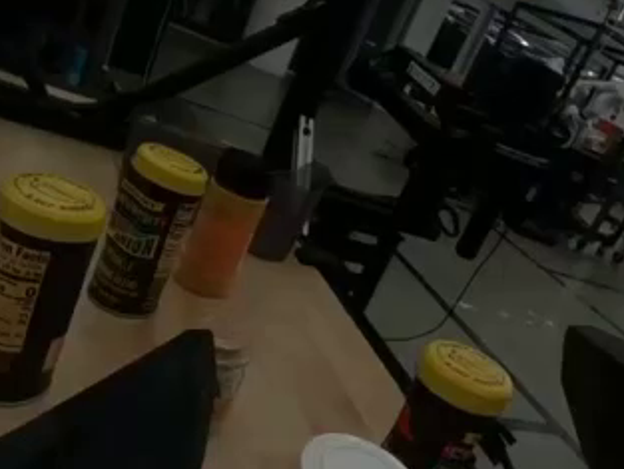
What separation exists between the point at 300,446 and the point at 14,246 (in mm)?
203

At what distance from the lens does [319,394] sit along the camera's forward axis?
1.482ft

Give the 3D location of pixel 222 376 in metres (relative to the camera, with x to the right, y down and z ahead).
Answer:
(-0.050, 0.079, 0.359)

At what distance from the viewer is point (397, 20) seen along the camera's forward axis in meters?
4.262

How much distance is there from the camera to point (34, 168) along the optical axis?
0.610 meters

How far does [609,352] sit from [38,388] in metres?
0.320

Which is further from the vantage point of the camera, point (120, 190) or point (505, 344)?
point (505, 344)

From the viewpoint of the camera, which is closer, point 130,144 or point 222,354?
point 222,354

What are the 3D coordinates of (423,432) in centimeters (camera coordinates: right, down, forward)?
(5.7, 10.0, 32.3)

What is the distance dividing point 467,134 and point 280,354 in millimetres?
519

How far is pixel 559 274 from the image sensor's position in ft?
12.449

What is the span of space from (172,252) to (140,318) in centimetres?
5.1

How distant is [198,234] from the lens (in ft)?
1.650

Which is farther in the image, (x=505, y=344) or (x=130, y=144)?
(x=505, y=344)

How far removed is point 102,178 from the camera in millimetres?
659

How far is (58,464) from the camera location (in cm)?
6.2

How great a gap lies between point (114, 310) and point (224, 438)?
127 mm

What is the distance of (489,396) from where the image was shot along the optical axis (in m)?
0.314

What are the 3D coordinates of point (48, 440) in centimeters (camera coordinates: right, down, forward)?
(-2.7, 2.1, 6.7)

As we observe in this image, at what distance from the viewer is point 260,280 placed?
58.2 cm

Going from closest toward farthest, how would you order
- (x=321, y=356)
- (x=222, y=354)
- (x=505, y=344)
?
(x=222, y=354) → (x=321, y=356) → (x=505, y=344)

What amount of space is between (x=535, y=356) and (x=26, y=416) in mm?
2767

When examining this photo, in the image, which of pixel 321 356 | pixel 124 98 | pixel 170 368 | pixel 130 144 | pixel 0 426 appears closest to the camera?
pixel 170 368
